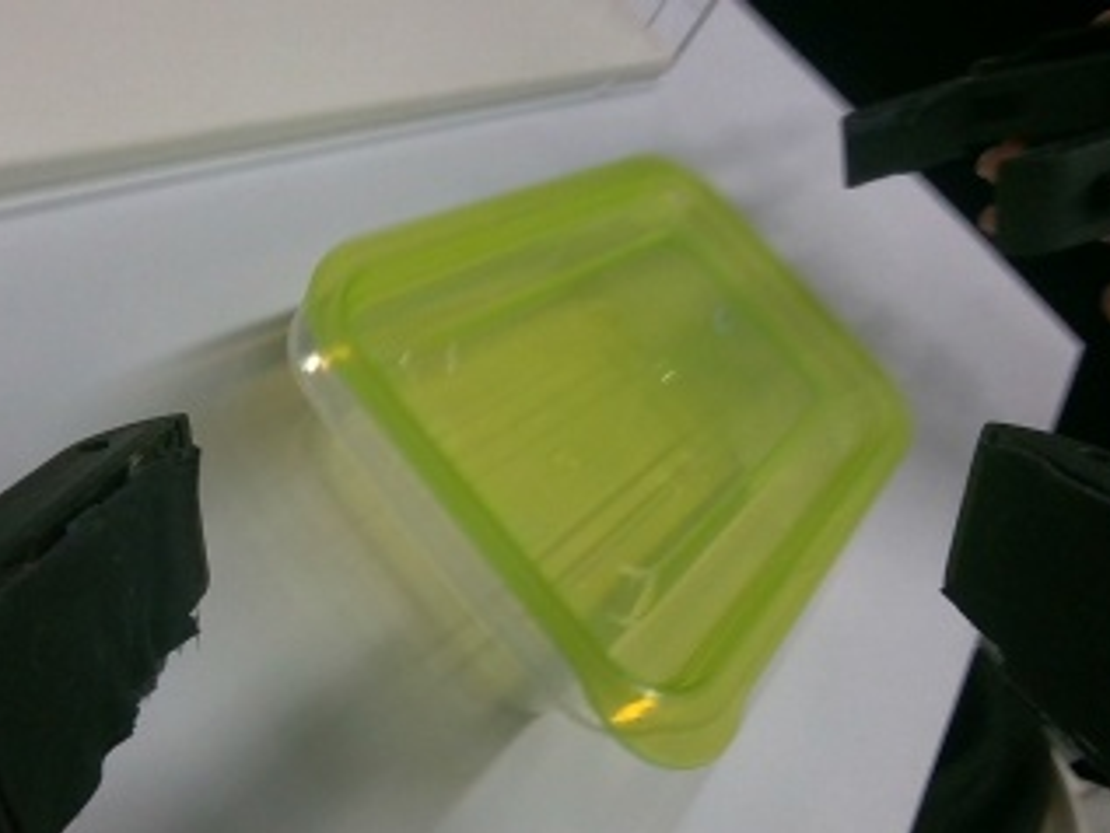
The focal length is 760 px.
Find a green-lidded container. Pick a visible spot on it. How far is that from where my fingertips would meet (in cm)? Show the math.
Where the fingertips would meet: pixel (569, 470), depth ≈ 11.4 cm
Green-lidded container: pixel (604, 435), depth ≈ 22.3 cm
Ahead = object depth - fingertip depth = 22.3 - 11.4 = 10.9 cm
Right of the fingertips ≈ 1.9 cm
Down from the fingertips ≈ -0.3 cm
Straight-line distance = √(ahead² + right² + down²) = √(10.9² + 1.9² + (-0.3)²) = 11.1 cm
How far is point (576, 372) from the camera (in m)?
0.231
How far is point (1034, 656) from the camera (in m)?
0.077
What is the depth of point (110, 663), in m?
0.072
